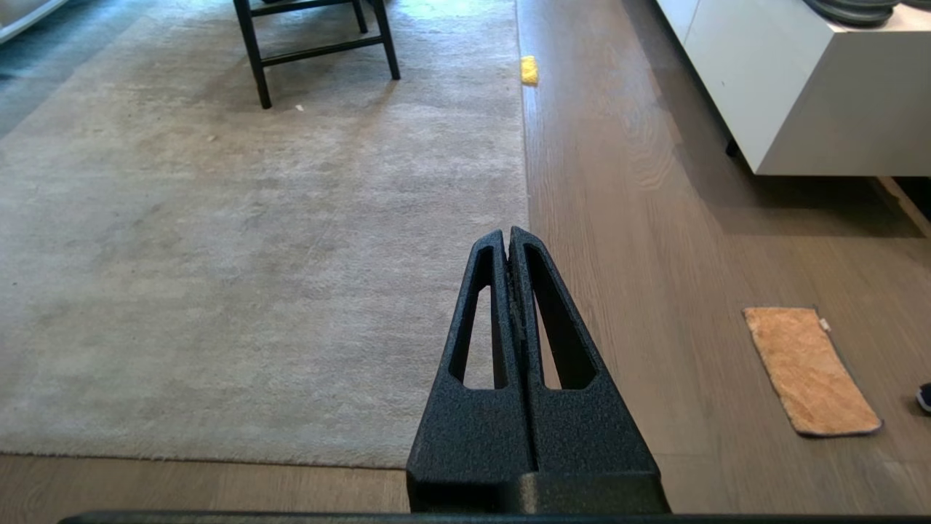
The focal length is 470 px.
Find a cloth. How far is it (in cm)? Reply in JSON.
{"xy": [809, 370], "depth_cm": 81.1}
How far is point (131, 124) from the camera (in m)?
1.329
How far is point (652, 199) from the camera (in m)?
1.101
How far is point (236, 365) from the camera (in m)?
0.839
